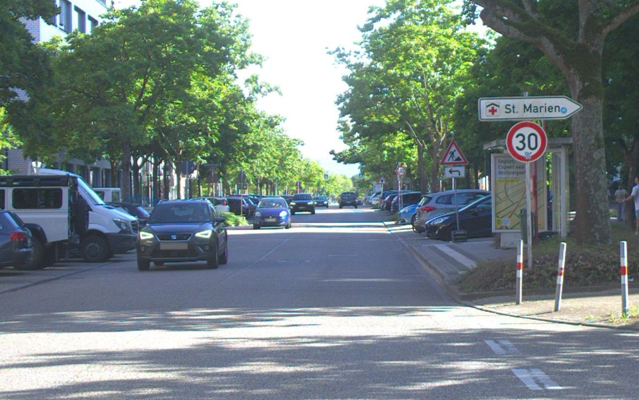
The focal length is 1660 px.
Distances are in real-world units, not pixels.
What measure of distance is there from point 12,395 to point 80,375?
4.42ft

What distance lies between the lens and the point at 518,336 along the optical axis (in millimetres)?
17386

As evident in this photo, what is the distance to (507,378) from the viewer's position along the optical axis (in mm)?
13163

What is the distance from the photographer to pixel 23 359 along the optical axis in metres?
15.7

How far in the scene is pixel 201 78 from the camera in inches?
2713

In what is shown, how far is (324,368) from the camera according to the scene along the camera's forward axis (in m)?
14.2

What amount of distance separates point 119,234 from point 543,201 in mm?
10767

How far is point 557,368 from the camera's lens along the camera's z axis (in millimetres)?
13934

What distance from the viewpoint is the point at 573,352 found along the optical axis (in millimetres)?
15540

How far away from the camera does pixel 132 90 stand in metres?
71.6

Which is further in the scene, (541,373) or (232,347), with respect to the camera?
(232,347)

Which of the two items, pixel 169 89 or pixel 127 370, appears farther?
pixel 169 89

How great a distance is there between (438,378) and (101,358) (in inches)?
144

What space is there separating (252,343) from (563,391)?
5318 millimetres

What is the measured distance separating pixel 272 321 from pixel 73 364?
531 centimetres

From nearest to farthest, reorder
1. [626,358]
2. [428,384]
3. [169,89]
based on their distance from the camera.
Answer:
1. [428,384]
2. [626,358]
3. [169,89]

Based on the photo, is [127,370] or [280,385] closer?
[280,385]

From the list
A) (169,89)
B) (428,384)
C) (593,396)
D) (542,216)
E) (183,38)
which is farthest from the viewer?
(169,89)

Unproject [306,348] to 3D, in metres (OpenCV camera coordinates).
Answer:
(-0.13, 1.44, 16.21)

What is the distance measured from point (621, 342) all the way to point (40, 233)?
19789 mm

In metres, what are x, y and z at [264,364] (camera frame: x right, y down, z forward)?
(-0.48, 1.44, 14.62)

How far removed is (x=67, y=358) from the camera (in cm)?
1546

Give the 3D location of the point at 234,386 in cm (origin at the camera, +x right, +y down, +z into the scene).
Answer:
(-67, 145, 1303)
